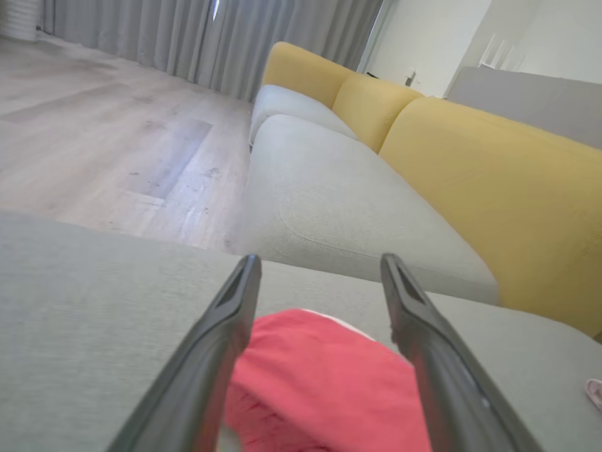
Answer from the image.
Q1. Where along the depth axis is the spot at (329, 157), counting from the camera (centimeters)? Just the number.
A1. 93.6

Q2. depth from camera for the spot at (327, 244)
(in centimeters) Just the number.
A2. 54.2

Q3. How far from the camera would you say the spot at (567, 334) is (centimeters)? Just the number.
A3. 46.8

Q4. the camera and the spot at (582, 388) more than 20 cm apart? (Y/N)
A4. Y.

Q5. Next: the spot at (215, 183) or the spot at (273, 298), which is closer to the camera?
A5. spot at (273, 298)

